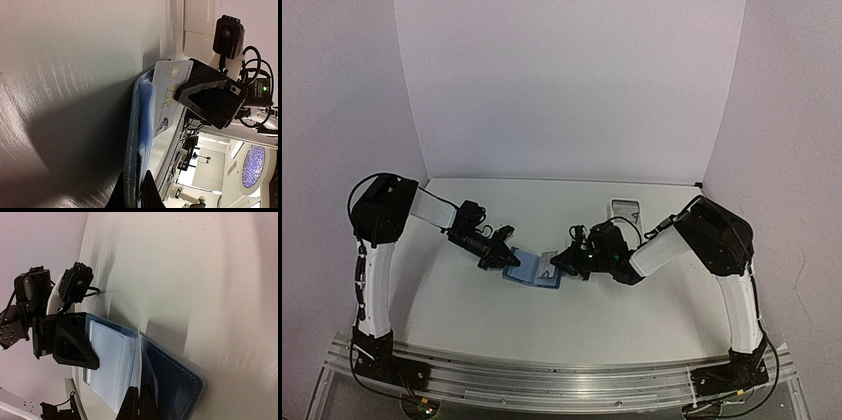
Want to know: the holder located at column 138, row 130 or the white credit card located at column 167, row 97, nearer the gripper tips? Answer in JSON.

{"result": "holder"}

